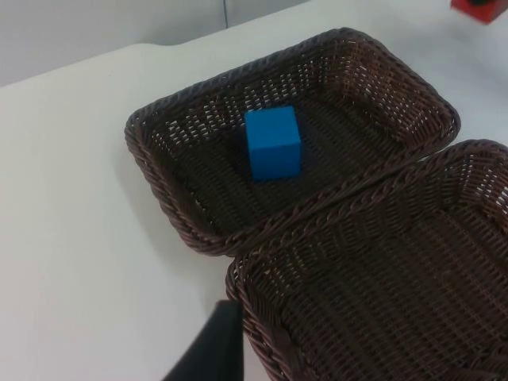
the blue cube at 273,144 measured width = 50 mm
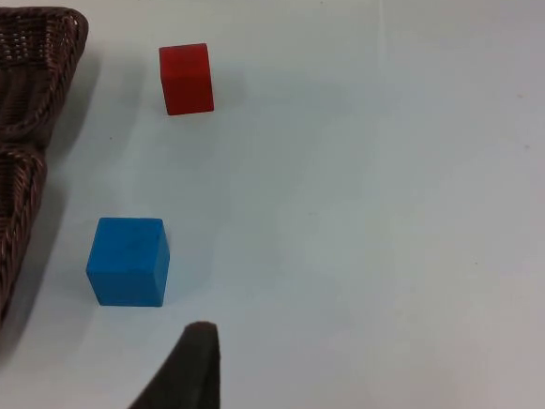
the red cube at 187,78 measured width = 47 mm
